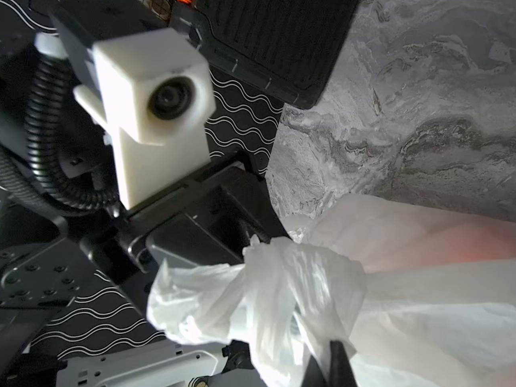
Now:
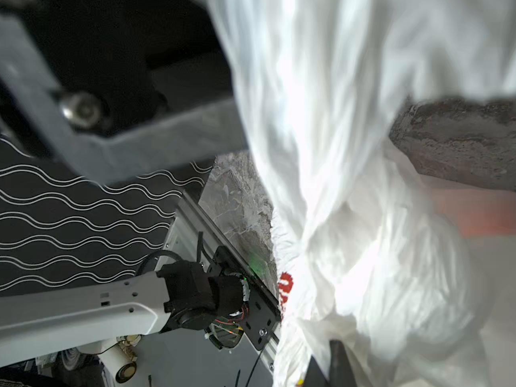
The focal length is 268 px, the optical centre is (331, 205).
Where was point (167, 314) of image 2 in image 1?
[225, 358]
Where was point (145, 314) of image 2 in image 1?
[208, 359]
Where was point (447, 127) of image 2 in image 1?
[432, 160]
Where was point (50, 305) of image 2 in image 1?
[143, 354]
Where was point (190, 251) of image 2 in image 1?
hidden
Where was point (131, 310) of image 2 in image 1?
[198, 356]
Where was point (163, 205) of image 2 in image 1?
hidden
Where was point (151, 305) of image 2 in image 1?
[212, 351]
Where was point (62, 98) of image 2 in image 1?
moved
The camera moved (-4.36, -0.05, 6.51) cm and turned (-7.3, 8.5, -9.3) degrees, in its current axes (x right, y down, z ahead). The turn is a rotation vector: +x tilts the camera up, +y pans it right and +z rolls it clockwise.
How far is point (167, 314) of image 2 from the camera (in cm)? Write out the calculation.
In image 1: (225, 358)
Lens distortion: small, but non-square pixels can throw off triangulation
Estimated depth: about 35.1 cm
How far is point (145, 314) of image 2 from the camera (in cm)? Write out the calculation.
In image 1: (208, 359)
Lens distortion: small, but non-square pixels can throw off triangulation
Estimated depth: about 33.3 cm
